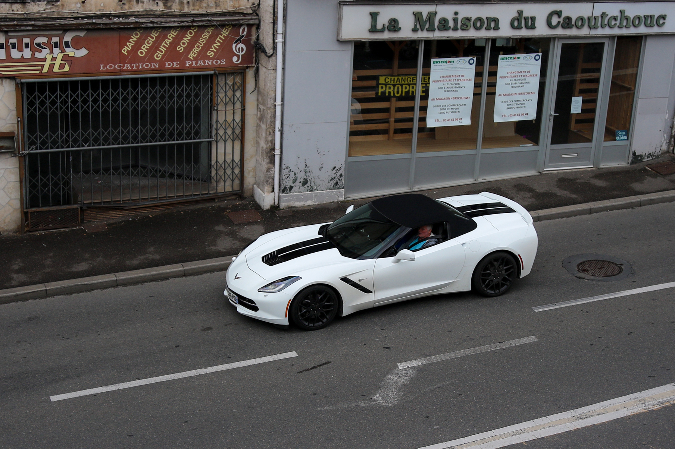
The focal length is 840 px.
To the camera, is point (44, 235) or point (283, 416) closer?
point (283, 416)

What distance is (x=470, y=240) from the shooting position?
10.3 meters

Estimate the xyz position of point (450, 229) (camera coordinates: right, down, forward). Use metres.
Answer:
(1.39, 0.06, 10.32)

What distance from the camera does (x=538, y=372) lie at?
29.1 feet

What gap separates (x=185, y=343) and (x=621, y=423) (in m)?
4.76

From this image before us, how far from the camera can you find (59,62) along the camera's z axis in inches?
485

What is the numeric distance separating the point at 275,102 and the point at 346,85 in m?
1.22

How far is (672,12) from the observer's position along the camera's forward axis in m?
14.9

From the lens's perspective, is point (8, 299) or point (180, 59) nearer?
point (8, 299)

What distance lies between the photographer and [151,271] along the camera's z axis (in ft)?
38.0

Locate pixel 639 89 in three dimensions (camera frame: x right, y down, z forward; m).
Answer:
(5.54, -2.47, 15.28)

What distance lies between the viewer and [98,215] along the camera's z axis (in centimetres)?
1330

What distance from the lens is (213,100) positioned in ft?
44.5

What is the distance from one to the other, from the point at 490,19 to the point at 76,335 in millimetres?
8330

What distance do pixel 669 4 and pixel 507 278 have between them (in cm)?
727

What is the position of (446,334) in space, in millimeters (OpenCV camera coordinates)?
(1259, 1274, 9758)

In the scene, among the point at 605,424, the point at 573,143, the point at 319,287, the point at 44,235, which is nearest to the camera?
the point at 605,424

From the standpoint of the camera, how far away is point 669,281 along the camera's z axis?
36.2 feet

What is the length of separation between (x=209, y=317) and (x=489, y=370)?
138 inches

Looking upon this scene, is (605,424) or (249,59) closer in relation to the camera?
(605,424)

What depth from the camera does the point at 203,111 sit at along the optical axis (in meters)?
13.6

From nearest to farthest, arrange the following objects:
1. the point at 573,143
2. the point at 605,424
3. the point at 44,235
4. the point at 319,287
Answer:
the point at 605,424, the point at 319,287, the point at 44,235, the point at 573,143

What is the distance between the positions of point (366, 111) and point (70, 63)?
474 cm
